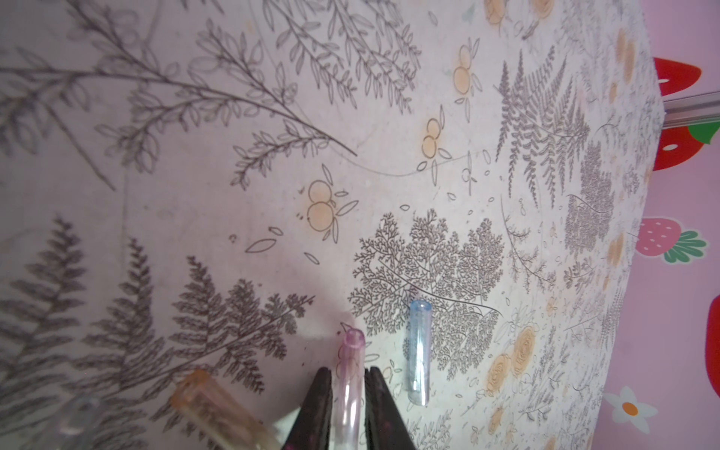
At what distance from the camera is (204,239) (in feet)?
0.22

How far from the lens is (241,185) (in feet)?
0.23

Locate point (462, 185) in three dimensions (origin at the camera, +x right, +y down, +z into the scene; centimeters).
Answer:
(5.6, -2.2, 12.6)

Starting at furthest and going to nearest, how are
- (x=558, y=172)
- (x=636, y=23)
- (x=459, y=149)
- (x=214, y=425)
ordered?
(x=636, y=23), (x=558, y=172), (x=459, y=149), (x=214, y=425)

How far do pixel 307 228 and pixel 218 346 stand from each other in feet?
0.14

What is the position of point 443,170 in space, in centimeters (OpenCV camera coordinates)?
(4.3, -2.7, 11.7)

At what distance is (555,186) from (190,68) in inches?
9.18

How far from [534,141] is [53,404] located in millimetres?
232

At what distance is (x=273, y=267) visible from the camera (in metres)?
0.08

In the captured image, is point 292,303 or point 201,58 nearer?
point 201,58

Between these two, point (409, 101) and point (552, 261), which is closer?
point (409, 101)

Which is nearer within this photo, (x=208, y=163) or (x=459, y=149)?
(x=208, y=163)

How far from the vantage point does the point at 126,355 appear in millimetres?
61

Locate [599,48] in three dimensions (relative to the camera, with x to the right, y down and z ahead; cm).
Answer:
(20.0, -13.9, 20.3)

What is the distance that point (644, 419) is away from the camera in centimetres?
40.8

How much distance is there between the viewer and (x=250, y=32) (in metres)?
0.07

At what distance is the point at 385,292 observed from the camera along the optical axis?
106mm

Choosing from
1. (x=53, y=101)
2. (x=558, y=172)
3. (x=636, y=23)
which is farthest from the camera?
(x=636, y=23)

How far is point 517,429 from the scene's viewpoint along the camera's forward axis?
0.703 feet

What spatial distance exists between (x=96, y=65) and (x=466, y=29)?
0.432 feet

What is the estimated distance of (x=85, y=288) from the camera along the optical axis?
0.06 meters

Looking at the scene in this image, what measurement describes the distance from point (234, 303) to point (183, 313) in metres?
0.01

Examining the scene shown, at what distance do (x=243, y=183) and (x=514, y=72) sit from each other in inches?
6.12
